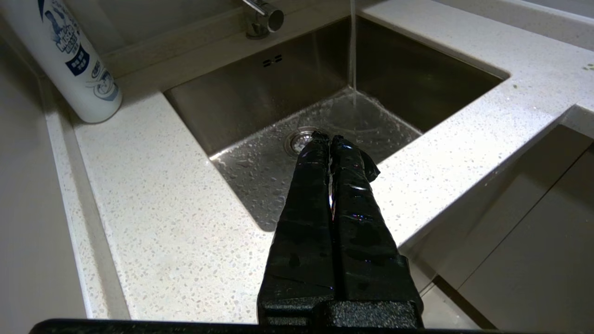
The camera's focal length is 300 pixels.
**the depth at point (216,215) (inches)? Just the number.**
14.5

**How much distance separates the camera from point (85,60) (inches)? Just the number.**
17.8

**What depth would a depth sensor at the camera report for point (393,163) (inches)? Just the number.**
15.8

**i need the depth for point (123,45)
I need it in inches. Just the number.**
23.3

**Seen from the camera, which is farther off, point (224,96) or point (118,239)?**
point (224,96)

**what is distance of point (126,247) to the camera
I need it in inches. Just the number.**
13.9

